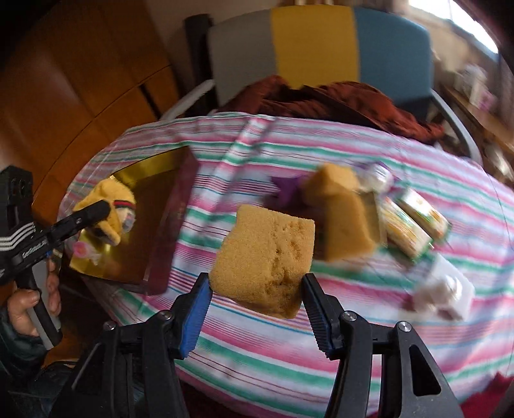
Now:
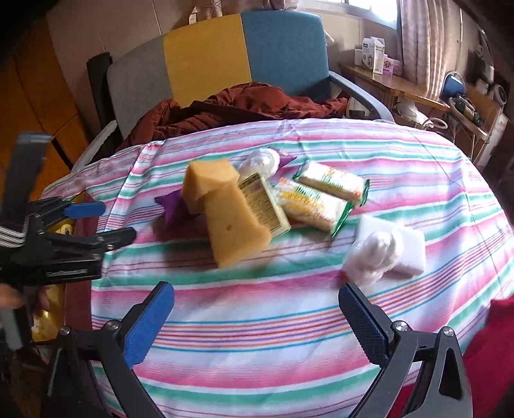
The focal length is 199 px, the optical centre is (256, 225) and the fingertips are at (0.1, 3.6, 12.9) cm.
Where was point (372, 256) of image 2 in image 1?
[436, 293]
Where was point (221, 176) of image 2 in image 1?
[346, 183]
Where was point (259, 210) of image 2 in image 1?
[369, 224]
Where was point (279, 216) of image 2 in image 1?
[381, 233]
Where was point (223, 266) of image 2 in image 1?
[328, 261]
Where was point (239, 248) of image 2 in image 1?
[348, 251]
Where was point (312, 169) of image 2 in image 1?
[410, 197]
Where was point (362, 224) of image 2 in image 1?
[437, 262]
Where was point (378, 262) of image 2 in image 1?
[438, 299]
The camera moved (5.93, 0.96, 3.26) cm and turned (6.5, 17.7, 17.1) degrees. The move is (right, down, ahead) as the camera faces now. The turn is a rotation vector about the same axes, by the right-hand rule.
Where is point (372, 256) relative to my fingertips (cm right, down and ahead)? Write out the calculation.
In image 1: (436, 293)
Lens distortion: too large to triangulate
Depth by eye ≈ 15.2 cm
Right of the camera ≈ 10.2 cm
Down from the camera ≈ 2.7 cm
From the fingertips = (right, down, depth) - fingertips = (10.2, 2.7, 15.2) - (0.1, 3.6, 12.9) = (10.1, -0.9, 2.3) cm
Would closing now pinch that exact spot? no
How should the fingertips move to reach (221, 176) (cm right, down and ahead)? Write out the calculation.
In image 1: (346, 183)
Lens distortion: too large to triangulate
Depth by eye ≈ 20.9 cm
Right of the camera ≈ -3.8 cm
Down from the camera ≈ -5.4 cm
From the fingertips = (right, down, depth) - fingertips = (-3.8, -5.4, 20.9) - (0.1, 3.6, 12.9) = (-3.9, -9.0, 8.0) cm
Would closing now pinch that exact spot? no
